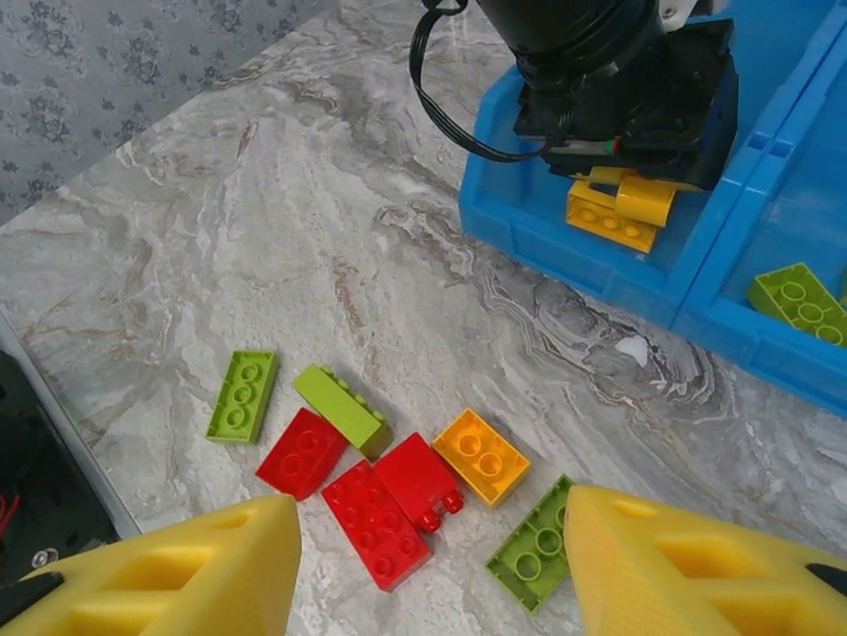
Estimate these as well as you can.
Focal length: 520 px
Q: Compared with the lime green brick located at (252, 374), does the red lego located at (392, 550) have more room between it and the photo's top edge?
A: Yes
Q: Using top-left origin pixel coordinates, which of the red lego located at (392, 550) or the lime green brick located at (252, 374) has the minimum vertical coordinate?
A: The lime green brick
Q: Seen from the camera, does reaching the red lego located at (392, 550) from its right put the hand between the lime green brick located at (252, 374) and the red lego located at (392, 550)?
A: No
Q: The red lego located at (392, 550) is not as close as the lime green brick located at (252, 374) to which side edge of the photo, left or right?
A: Left
